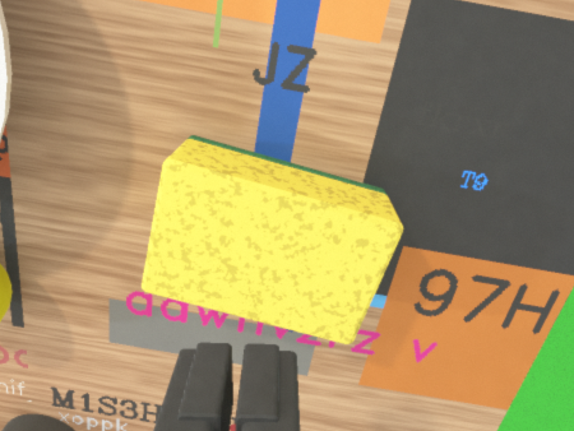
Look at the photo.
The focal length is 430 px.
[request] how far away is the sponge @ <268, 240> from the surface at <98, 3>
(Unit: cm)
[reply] 12 cm
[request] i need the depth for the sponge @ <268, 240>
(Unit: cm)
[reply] 16 cm
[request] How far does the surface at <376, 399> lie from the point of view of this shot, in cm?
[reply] 25 cm
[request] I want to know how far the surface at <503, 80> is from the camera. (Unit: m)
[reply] 0.18 m
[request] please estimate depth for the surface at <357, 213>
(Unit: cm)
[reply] 16 cm
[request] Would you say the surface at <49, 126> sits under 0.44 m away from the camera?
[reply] yes
